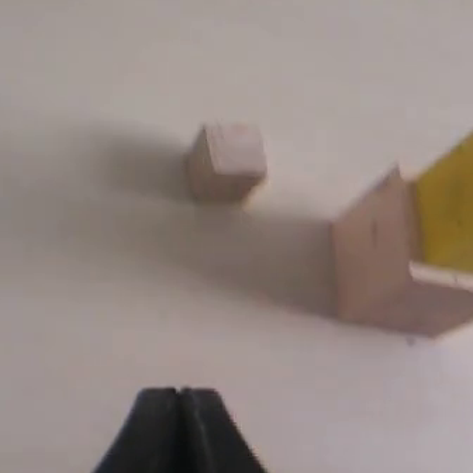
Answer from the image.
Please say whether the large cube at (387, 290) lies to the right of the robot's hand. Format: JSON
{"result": true}
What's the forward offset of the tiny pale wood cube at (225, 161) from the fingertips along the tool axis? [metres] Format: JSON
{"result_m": 0.327}
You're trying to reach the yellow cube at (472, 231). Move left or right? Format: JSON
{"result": "right"}
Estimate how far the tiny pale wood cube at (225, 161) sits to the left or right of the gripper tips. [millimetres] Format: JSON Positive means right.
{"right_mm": 28}
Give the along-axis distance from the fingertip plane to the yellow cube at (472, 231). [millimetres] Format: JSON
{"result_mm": 241}
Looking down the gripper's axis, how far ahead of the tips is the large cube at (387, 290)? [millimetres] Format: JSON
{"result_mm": 273}
